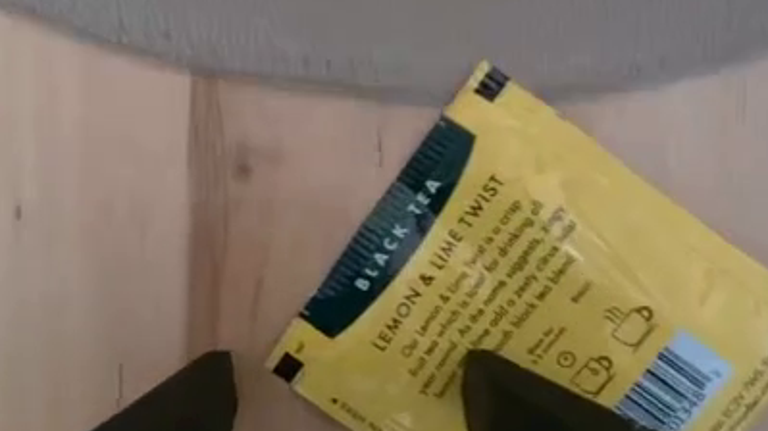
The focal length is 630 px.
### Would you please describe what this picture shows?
A yellow Lemon & Lime Twist black tea sachet lies on a pale wooden surface, with a grey object along the top edge and two dark gripper fingers at the bottom.

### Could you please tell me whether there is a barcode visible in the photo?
Yes, there is a barcode visible.

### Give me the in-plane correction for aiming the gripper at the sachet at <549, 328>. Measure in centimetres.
right by 3, up by 1

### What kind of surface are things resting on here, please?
A light wooden surface

